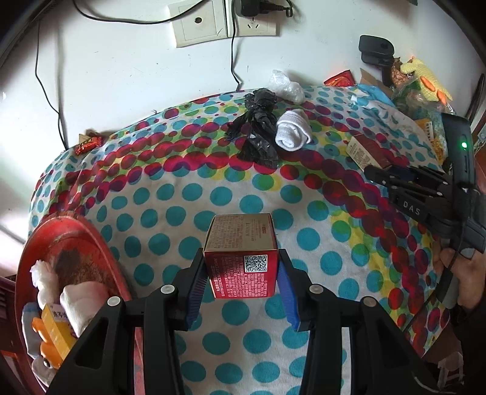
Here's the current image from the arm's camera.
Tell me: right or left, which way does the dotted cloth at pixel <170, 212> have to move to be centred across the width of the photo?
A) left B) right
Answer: B) right
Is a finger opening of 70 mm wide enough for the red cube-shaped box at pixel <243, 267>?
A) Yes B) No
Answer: A) Yes
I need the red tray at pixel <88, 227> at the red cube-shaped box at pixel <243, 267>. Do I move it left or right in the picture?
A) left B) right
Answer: B) right
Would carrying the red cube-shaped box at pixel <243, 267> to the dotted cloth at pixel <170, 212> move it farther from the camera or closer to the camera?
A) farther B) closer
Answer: A) farther
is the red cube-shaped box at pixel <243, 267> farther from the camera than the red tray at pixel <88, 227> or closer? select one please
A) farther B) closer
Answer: B) closer
